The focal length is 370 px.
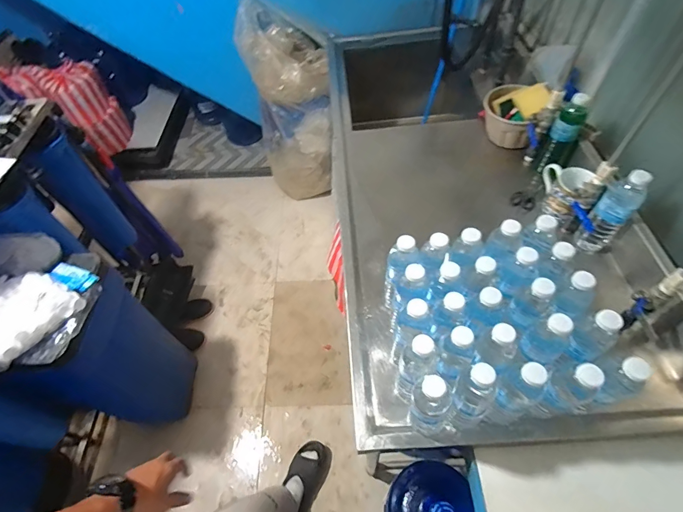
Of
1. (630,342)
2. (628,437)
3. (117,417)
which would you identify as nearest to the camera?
(628,437)

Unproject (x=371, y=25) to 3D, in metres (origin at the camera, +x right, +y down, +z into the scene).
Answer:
(0.125, -0.964, 1.570)

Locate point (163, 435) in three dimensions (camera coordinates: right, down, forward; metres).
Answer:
(-0.732, 0.737, 1.512)

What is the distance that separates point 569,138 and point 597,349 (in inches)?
21.52

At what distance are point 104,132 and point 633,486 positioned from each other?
2.521m

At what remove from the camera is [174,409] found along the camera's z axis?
61.48 inches

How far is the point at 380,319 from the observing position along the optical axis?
825 millimetres

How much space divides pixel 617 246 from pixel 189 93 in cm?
245.0

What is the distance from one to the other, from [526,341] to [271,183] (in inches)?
68.28

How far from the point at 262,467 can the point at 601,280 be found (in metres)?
1.258

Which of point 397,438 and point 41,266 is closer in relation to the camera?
point 397,438

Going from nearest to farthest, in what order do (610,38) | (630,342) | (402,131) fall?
(630,342)
(610,38)
(402,131)

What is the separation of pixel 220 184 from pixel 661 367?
6.752ft

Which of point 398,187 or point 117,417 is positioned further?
point 117,417

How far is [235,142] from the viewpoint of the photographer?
2306 mm

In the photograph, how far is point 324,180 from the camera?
194.7 centimetres

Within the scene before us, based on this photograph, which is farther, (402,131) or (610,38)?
(402,131)

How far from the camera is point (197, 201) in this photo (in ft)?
6.900

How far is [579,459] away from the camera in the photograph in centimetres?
67.4

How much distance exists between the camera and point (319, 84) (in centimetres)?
162.2

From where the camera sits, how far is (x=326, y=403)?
151.3 cm

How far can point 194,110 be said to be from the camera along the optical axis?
2381 mm

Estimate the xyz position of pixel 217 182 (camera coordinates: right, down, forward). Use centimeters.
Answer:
(-73.6, -43.6, 218.8)
